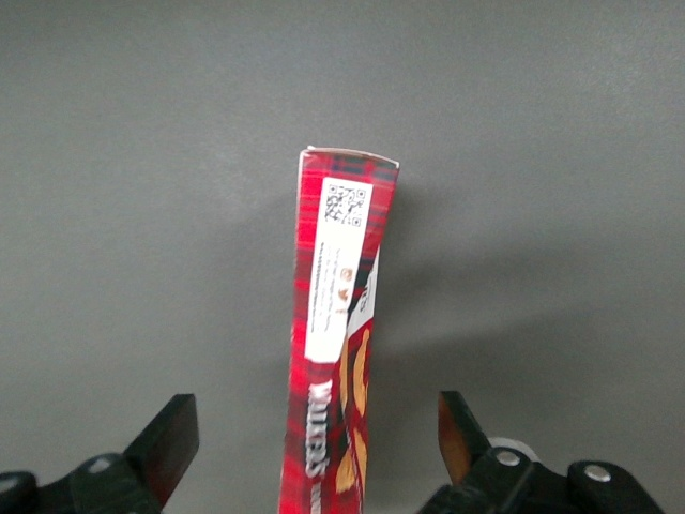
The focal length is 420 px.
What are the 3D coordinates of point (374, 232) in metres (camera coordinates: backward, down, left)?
(-0.161, -0.012, -0.011)

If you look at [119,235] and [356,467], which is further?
[119,235]

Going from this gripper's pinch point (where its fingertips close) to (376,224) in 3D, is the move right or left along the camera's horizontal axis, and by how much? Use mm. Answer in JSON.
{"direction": "right", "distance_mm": 24}

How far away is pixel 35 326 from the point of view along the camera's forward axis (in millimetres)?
280

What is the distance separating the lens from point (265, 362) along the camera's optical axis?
0.279 m

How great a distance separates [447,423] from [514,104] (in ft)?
0.672

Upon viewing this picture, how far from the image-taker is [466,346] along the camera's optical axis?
0.273m

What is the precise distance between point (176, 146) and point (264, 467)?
224 millimetres

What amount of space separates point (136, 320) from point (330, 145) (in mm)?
174

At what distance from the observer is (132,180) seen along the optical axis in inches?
10.50

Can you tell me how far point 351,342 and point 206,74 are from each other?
18.7 cm

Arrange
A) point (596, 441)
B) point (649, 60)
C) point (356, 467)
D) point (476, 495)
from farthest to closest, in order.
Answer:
1. point (596, 441)
2. point (649, 60)
3. point (356, 467)
4. point (476, 495)

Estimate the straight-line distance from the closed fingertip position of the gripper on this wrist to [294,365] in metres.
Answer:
0.014

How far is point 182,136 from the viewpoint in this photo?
0.263m

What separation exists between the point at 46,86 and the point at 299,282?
0.232m

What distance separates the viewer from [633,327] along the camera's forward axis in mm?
268

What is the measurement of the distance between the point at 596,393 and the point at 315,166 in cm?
24.8

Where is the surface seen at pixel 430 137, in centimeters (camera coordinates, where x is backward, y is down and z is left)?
(-25.8, -7.8, -5.3)

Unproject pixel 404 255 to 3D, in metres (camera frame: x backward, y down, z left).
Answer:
(-0.267, -0.005, -0.038)

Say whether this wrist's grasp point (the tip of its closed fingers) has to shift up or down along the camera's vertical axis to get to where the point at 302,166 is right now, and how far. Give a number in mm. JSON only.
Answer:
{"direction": "up", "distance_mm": 88}

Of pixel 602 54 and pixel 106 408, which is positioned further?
pixel 106 408

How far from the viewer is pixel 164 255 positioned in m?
0.272

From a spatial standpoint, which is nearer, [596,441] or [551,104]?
[551,104]

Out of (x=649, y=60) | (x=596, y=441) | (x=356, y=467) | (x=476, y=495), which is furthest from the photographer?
(x=596, y=441)

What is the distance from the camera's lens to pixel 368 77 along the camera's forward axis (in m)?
0.255

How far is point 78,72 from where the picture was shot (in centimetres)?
26.0

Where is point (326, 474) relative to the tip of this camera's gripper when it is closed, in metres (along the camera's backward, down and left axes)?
(-0.012, 0.038, -0.004)
